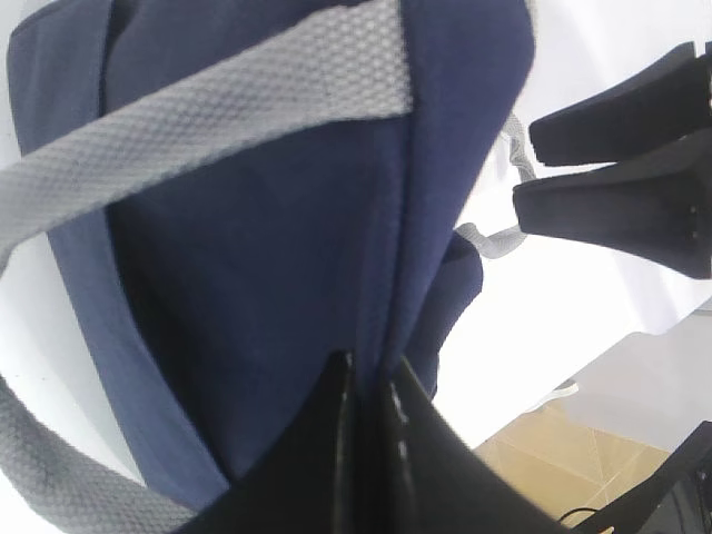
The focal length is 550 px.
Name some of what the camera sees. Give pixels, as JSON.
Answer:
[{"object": "lunch bag", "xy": [278, 257]}]

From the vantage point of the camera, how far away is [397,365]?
0.103 metres

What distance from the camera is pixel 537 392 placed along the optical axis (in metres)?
0.439

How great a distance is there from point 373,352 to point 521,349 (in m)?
0.354

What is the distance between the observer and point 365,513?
93 mm

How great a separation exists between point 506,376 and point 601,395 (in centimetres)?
83.0

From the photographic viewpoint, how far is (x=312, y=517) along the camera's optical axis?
63 mm

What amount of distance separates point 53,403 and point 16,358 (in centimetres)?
2.6

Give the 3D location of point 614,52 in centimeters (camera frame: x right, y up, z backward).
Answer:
(23.0, 17.4, -49.2)

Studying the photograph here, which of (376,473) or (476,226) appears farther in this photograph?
(476,226)

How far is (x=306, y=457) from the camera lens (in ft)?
0.254

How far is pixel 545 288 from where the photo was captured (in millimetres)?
442

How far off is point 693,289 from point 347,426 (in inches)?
23.64

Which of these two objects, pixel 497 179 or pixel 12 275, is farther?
pixel 497 179

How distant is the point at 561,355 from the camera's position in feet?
1.492

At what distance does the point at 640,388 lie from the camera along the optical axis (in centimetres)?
103.0

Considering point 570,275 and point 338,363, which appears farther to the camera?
point 570,275

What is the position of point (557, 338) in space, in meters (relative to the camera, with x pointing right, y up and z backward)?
(0.166, -0.074, -0.451)
